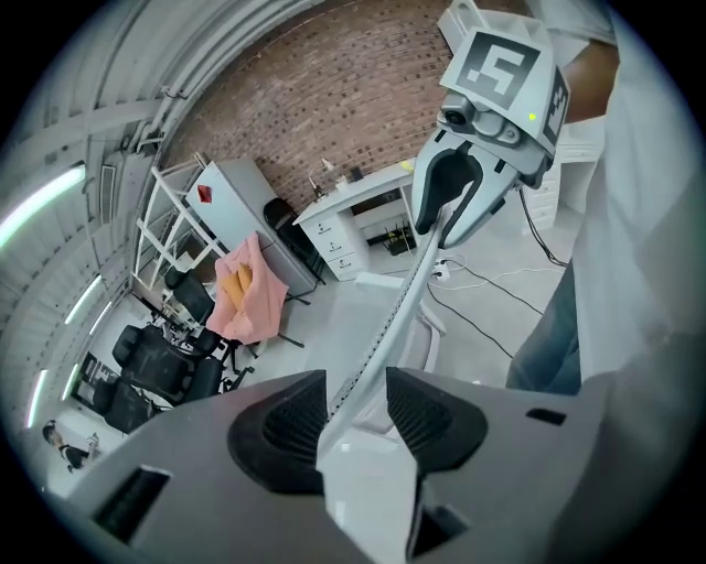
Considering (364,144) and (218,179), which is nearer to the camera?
(218,179)

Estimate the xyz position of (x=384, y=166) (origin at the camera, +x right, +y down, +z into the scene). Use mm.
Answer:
(256, -1073, 1346)

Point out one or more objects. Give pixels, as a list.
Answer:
- red-brown brick wall [331, 100]

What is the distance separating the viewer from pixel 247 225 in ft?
3.903

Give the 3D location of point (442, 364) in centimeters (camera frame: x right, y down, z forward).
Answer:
(45.3, 42.9, 76.9)

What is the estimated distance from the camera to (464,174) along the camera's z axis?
135 millimetres

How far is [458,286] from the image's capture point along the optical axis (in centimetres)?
102.5

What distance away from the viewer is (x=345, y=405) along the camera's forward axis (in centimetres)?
10.1

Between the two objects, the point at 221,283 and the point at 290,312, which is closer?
the point at 221,283

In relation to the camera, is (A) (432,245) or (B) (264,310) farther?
(B) (264,310)

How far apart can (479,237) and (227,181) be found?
2.065m

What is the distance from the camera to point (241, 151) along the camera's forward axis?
1.220 m

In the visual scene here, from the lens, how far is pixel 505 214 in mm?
1205

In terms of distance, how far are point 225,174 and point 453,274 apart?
1856 millimetres

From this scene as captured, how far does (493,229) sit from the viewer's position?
3.918 feet

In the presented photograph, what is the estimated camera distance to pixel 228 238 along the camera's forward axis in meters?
1.264

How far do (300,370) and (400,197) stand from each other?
172.0 cm

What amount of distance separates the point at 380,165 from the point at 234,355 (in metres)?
2.410
